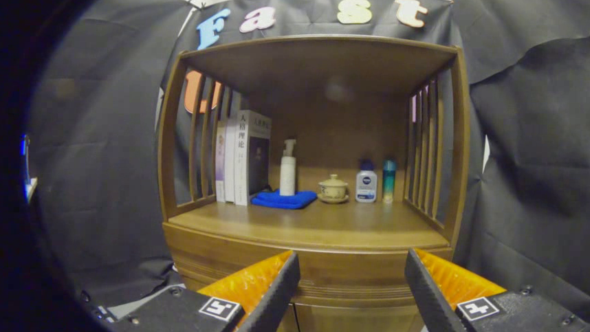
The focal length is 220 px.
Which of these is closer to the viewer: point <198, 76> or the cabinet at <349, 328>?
the cabinet at <349, 328>
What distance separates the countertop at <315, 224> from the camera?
426 mm
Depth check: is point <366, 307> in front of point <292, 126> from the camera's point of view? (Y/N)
Y
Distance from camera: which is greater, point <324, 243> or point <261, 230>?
point <261, 230>
